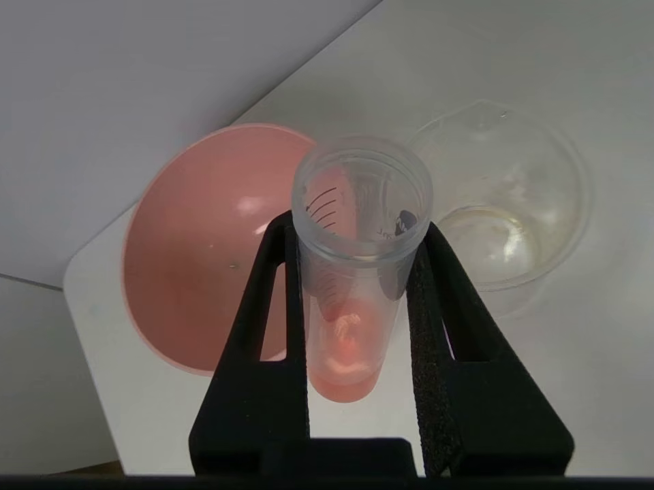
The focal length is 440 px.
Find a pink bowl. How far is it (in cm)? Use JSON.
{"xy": [218, 192], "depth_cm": 30.6}
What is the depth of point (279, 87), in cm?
36.7
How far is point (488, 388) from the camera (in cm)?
7.2
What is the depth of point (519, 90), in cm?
29.7
